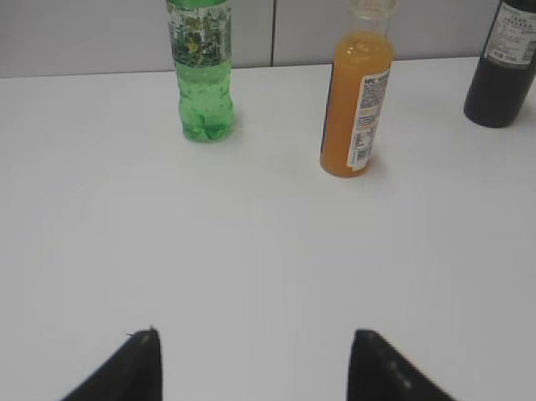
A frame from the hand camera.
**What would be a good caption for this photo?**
Three bottles stand near the far edge of a white table, with dark gripper tips in the foreground.

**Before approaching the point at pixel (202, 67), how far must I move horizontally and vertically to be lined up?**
left 47 millimeters; up 50 millimeters

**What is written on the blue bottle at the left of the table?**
That bottle is green, not blue

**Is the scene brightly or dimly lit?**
Fairly bright and even

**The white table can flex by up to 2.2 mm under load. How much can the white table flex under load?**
The white table can flex by up to 2.2 mm.

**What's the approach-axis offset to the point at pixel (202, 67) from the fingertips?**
417 millimeters

